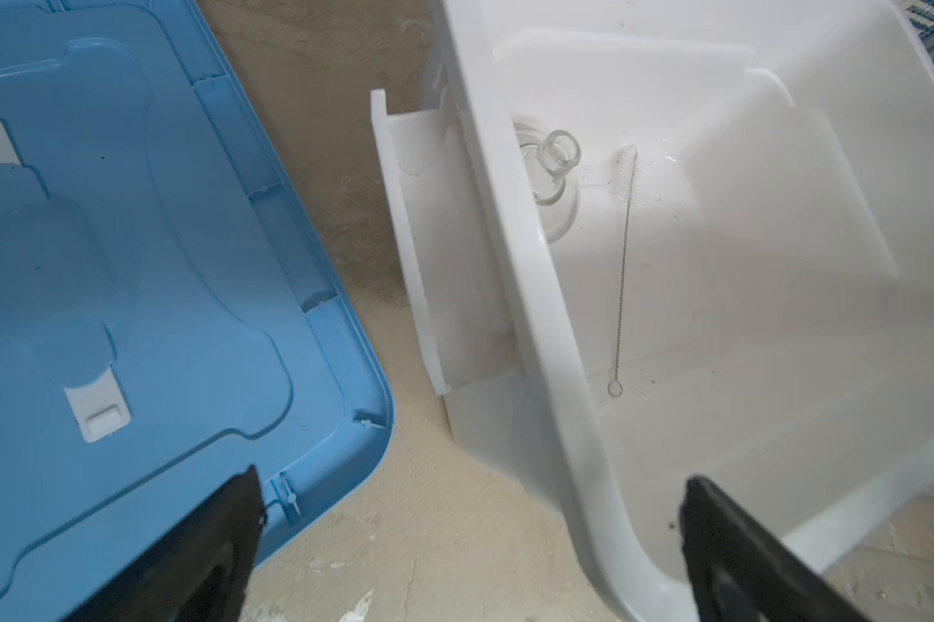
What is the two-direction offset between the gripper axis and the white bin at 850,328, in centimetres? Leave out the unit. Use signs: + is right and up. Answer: 27.1, -9.2
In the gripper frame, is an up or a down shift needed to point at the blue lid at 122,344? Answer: down
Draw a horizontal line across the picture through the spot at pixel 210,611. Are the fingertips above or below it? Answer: above
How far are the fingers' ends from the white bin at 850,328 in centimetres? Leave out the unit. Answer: 34.2
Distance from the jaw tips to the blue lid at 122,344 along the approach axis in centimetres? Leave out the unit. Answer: 11.6
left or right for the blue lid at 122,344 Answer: left
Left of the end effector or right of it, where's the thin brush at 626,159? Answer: right
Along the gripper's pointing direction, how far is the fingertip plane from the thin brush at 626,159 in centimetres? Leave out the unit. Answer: 31.9
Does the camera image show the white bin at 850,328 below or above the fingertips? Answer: above
